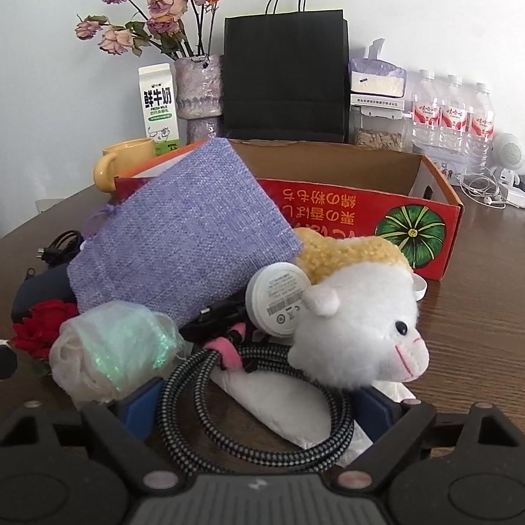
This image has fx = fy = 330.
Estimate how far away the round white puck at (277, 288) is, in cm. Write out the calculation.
Real size ~ 3.9 cm
Endpoints: (266, 333), (285, 262)
Size in the image = sqrt((285 - 266)**2 + (333 - 262)**2) = 73 px
Depth = focal length * real size / size in the image = 330 * 3.9 / 73 = 17.6 cm
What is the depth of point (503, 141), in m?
0.480
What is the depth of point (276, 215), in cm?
19.0
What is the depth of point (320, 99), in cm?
53.1
